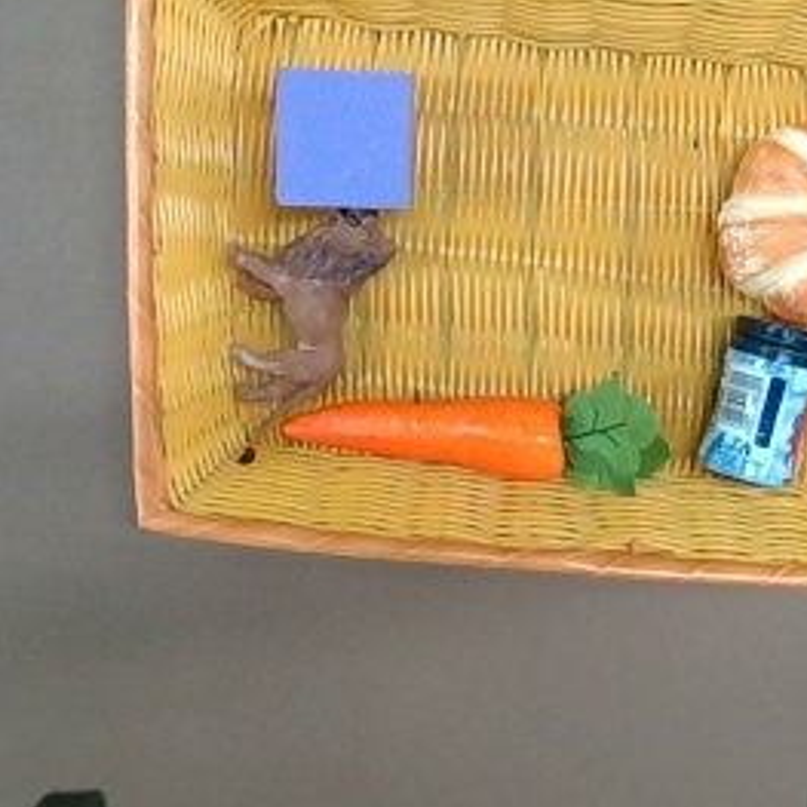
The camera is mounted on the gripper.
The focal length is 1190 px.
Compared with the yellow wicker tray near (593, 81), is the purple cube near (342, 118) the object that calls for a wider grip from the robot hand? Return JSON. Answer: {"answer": "no"}
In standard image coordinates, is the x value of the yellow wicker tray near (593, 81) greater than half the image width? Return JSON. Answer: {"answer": "yes"}
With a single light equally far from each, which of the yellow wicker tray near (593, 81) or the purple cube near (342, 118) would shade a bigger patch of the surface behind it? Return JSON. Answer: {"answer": "the yellow wicker tray"}
